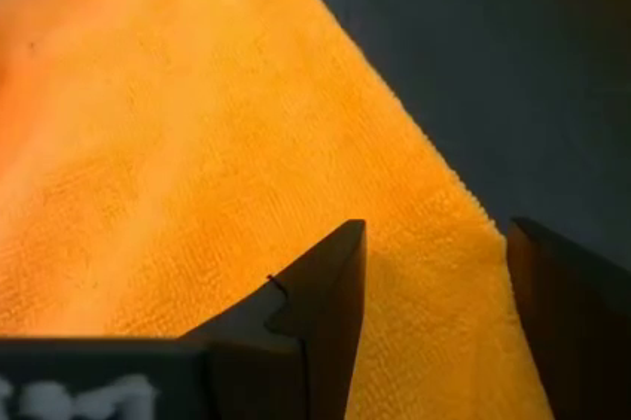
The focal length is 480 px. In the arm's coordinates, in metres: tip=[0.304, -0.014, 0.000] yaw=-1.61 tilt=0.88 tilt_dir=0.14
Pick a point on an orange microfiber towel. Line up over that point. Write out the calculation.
Orange microfiber towel: at (161, 124)
Spot straight below the gripper: (438, 245)
Gap right in the picture ~ -0.082 m
Gap up in the picture ~ 0.042 m
Picture right, in the arm's axes = (cos(yaw), sin(yaw)) = (cos(-1.61), sin(-1.61)) = (-0.039, -0.999)
Picture up, in the arm's axes = (-sin(yaw), cos(yaw)) = (0.999, -0.039)
Move = gap right * picture right + gap up * picture up = -0.082 * (-0.039, -0.999) + 0.042 * (0.999, -0.039) = (0.045, 0.080) m
Goal = tip + move = (0.304, -0.014) + (0.045, 0.080) = (0.349, 0.066) m
Distance to move = sqrt(0.045**2 + 0.080**2) = 0.092 m
Already lined up (within 0.02 m)? 0.092 >= 0.02, so no
